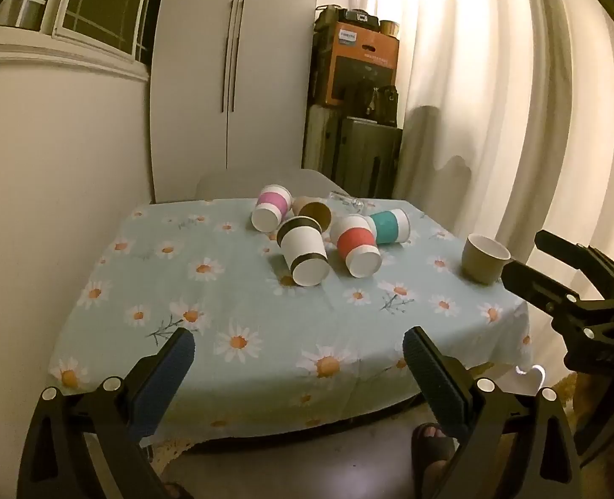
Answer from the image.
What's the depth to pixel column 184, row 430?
23.7 cm
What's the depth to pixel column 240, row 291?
35.0 cm
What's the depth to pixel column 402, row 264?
45.7 cm
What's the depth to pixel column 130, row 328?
25.8 cm
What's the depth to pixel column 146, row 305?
29.7 cm
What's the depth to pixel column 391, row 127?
121.9 cm
